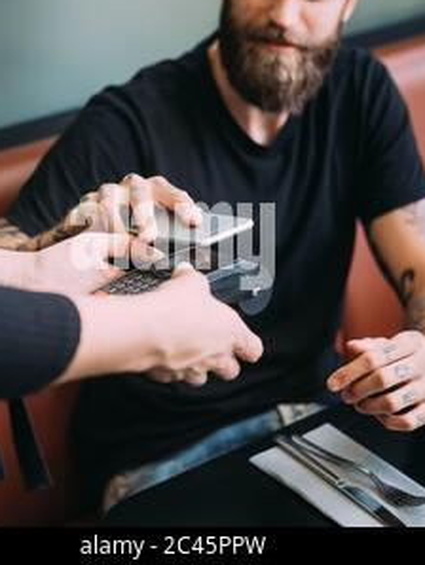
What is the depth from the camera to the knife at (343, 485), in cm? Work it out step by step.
Opposite edges: (278, 435), (399, 525)
Real size parallel to the image plane ≈ 12.7 cm
Size in pixels = sqrt((399 - 278)^2 + (525 - 435)^2) = 151 px
Focal length ≈ 1040 px
Depth = focal length * real size / size in pixels = 1040 * 12.7 / 151 = 87.5 cm
